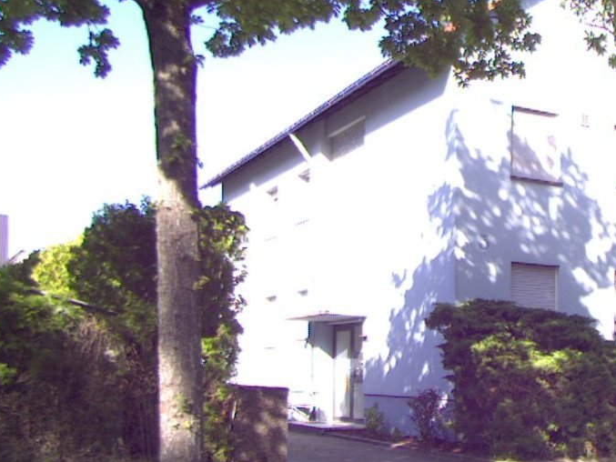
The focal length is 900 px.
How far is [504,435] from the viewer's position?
12.3 metres

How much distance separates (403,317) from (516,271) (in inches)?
92.8

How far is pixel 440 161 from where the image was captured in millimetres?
15876

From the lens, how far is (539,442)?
40.8ft

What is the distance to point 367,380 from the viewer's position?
18.2 meters

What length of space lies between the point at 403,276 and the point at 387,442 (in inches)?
131

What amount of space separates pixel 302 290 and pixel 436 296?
6955 mm

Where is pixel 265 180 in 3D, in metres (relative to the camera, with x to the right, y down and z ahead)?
(-1.04, -1.26, 24.63)

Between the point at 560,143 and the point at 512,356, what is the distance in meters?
5.61

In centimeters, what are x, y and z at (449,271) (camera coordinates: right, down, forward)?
(243, 65, 1530)

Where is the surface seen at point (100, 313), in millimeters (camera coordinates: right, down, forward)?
(-2236, 892, 10449)

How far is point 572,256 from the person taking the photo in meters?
16.3

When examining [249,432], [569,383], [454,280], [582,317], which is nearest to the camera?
[249,432]

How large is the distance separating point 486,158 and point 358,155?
13.9 ft

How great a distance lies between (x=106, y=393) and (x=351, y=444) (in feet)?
16.6

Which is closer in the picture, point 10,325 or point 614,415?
point 10,325

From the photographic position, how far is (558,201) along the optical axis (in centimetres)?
1628

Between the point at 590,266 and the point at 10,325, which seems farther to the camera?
the point at 590,266

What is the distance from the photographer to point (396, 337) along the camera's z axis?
1700 cm

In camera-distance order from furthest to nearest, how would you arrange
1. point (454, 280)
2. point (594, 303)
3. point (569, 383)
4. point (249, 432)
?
point (594, 303)
point (454, 280)
point (569, 383)
point (249, 432)

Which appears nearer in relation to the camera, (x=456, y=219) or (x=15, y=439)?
(x=15, y=439)

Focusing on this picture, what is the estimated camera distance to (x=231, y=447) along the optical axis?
35.3 feet

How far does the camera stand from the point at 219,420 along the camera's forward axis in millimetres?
10553
